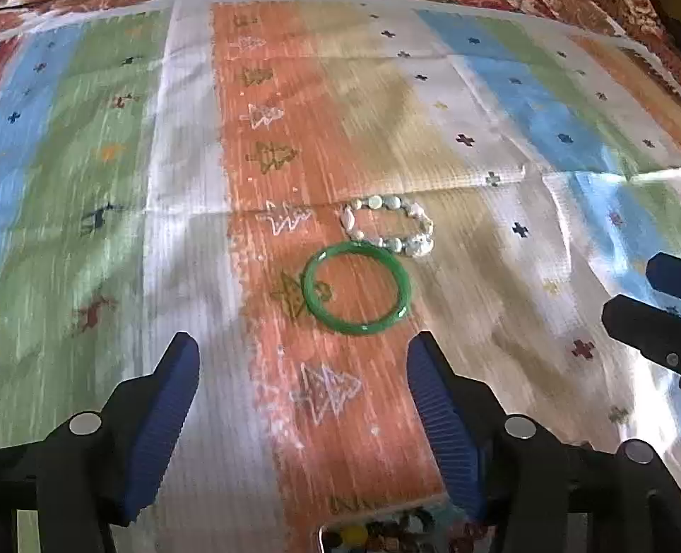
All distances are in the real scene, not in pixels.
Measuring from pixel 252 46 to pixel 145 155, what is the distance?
0.214 meters

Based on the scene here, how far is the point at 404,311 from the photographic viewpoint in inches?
11.24

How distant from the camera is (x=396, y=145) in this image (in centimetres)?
37.7

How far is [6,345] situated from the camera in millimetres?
221

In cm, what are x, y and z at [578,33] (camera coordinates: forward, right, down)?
(69.4, 50.7, -48.0)

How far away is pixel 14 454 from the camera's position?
6.5 centimetres

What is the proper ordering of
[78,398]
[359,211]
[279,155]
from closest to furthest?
[78,398] → [359,211] → [279,155]

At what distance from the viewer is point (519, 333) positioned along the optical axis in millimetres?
291

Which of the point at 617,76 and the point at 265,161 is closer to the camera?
the point at 265,161

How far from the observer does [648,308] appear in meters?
0.134

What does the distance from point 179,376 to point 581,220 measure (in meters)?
0.378

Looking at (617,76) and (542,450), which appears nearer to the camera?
(542,450)

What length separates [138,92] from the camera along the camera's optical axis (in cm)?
38.1

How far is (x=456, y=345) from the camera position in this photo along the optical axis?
28.1cm

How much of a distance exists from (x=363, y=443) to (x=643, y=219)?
37.7 cm

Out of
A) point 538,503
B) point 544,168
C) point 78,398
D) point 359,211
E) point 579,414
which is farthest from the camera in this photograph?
point 544,168

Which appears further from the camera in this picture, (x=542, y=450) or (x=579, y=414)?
(x=579, y=414)

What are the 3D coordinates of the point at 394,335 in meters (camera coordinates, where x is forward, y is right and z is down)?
(0.277, 0.035, 0.038)

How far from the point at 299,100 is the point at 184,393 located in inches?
14.15

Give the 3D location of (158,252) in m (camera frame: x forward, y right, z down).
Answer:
(0.283, -0.126, -0.015)

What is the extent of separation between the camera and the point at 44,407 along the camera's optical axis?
0.677 feet

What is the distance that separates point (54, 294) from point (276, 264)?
0.520 ft

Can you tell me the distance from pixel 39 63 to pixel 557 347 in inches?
24.87
